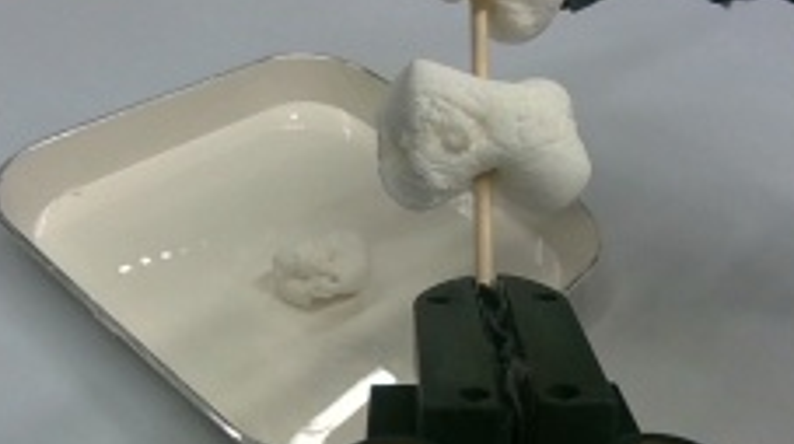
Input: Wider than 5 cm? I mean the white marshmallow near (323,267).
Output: No.
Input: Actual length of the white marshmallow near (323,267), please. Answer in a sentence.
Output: The maximum extent of the white marshmallow near (323,267) is roughly 2.9 cm.
